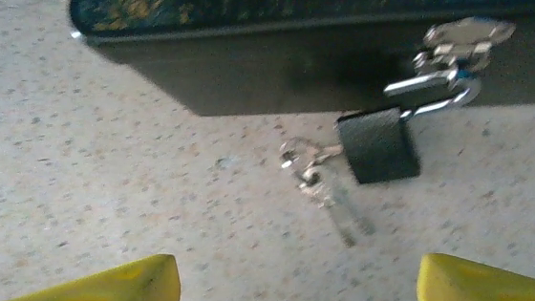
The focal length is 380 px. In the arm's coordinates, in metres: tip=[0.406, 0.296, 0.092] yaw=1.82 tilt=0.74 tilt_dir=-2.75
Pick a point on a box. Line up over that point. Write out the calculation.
Box: pixel (250, 6)
Spot straight below the gripper: (319, 257)
Offset right in the picture ≈ -0.013 m
Offset up in the picture ≈ 0.072 m
Picture right, in the arm's axes = (cos(yaw), sin(yaw)) = (cos(1.82), sin(1.82)) = (-0.247, 0.969)
Picture up, in the arm's axes = (-sin(yaw), cos(yaw)) = (-0.969, -0.247)
Move = offset right · picture right + offset up · picture up = -0.013 · (-0.247, 0.969) + 0.072 · (-0.969, -0.247) = (-0.067, -0.030) m
Target = tip + move = (0.406, 0.296) + (-0.067, -0.030) = (0.339, 0.266) m
Length of the move = √((-0.067)² + (-0.030)²) = 0.073 m
Lined up before the move (within 0.02 m)? 0.073 ≥ 0.02, so no
